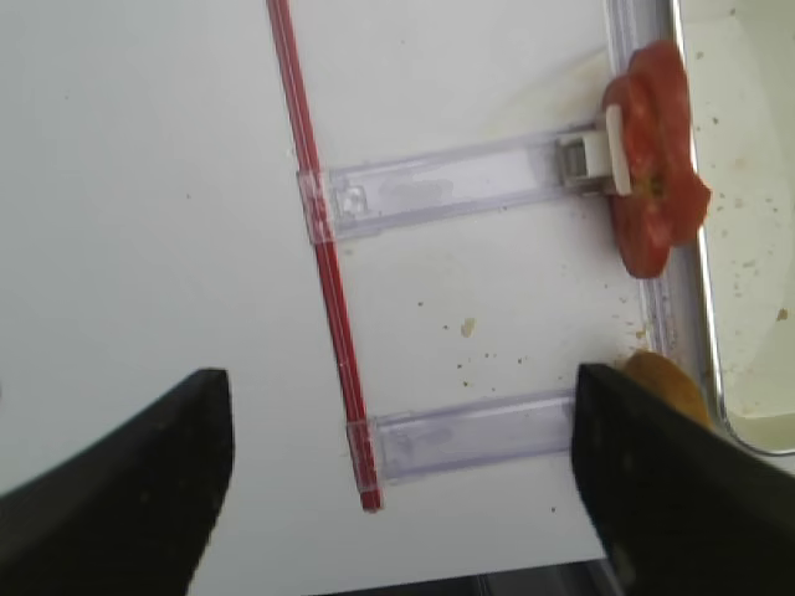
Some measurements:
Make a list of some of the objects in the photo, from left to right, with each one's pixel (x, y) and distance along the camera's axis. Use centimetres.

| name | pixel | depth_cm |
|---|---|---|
| red rod | [286, 46] | 31.0 |
| clear plastic strip | [340, 204] | 32.0 |
| clear plastic strip | [409, 446] | 33.7 |
| clear plastic strip | [632, 25] | 30.1 |
| orange-brown round object | [654, 371] | 26.4 |

